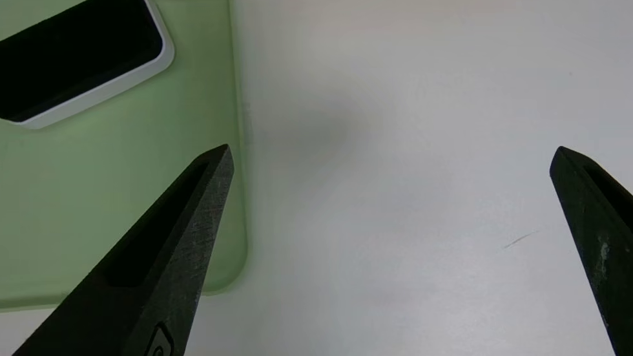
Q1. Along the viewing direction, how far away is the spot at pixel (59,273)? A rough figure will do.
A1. Roughly 33cm.

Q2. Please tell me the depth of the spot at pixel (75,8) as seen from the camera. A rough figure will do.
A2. Roughly 31cm.

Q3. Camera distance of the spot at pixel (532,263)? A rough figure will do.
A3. Roughly 30cm.

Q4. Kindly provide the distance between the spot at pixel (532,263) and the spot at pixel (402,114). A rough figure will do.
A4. Roughly 15cm.

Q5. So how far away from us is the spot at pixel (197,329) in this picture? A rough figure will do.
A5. Roughly 32cm.

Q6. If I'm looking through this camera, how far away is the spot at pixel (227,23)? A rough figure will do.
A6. Roughly 33cm.

